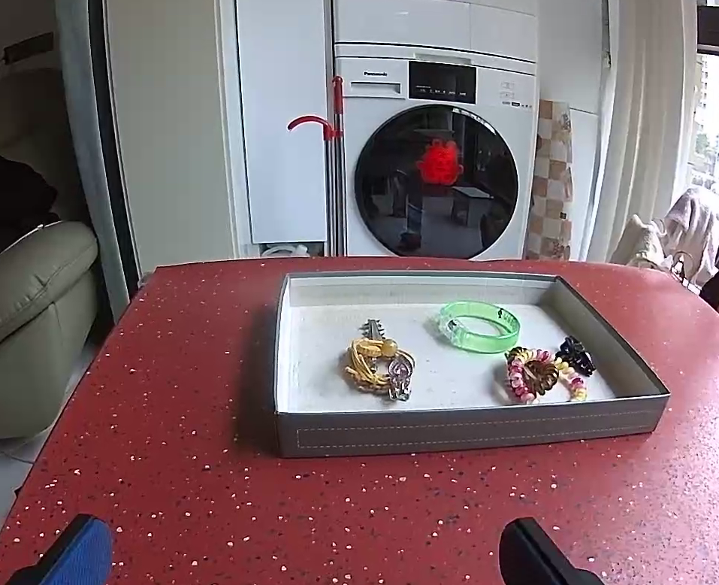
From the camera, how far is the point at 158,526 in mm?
219

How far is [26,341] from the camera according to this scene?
0.757m

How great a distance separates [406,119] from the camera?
1258mm

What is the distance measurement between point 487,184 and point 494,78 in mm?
329

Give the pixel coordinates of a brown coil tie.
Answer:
[542, 377]

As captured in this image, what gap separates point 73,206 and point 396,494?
131.5cm

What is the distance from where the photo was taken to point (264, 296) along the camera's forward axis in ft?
1.591

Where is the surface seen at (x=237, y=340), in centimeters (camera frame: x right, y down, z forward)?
(-10.8, 4.1, 40.3)

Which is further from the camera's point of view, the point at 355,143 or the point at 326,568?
the point at 355,143

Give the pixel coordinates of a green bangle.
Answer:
[478,325]

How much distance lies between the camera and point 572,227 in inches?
58.71

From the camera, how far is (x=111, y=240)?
3.440 ft

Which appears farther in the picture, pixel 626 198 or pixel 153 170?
pixel 626 198

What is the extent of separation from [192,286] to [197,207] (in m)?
0.586

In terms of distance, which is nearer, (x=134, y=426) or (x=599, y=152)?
(x=134, y=426)

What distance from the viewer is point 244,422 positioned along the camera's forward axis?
30.3cm

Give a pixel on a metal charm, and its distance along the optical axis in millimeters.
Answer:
(403, 376), 331 millimeters

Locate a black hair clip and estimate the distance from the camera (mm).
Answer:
(576, 354), 364 mm

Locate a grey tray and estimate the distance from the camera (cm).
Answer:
(463, 431), 27.5 cm

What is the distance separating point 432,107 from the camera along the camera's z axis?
124.6cm

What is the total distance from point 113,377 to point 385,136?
1.098 meters

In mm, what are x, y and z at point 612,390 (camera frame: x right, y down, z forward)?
(215, 71, 342)
